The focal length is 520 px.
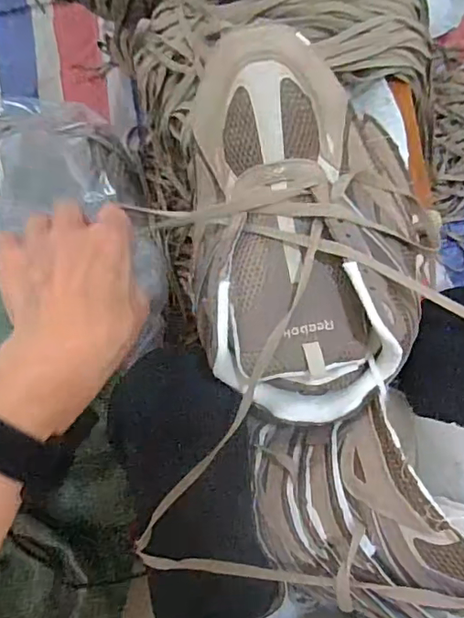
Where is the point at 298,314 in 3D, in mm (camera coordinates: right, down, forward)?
(44, 6, 328)

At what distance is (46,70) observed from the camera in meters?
1.00

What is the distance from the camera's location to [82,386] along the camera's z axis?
0.882ft

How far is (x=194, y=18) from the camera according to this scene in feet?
1.72

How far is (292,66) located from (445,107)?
560 mm

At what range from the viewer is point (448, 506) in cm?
31.9

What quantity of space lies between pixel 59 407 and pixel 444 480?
0.809 feet

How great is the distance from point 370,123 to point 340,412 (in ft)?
0.94

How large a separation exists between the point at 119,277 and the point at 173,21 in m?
0.33

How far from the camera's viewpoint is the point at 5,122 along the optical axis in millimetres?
842

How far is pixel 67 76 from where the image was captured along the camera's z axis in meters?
1.00

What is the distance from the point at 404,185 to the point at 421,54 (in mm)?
139

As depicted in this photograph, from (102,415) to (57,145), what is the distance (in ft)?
1.27

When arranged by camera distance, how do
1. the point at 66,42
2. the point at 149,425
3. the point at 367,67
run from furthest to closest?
the point at 66,42, the point at 149,425, the point at 367,67

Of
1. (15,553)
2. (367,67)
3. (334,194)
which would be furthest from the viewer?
(367,67)

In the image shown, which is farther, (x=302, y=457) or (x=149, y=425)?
(x=149, y=425)

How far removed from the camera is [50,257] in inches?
12.05

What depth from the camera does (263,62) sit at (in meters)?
0.34

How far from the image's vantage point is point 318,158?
35.2 cm

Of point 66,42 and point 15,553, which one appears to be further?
point 66,42

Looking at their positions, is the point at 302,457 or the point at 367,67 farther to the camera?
the point at 367,67

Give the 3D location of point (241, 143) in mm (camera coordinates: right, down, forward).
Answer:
(8, -103, 353)

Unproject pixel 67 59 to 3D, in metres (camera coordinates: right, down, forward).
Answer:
(-0.273, -0.416, 1.005)
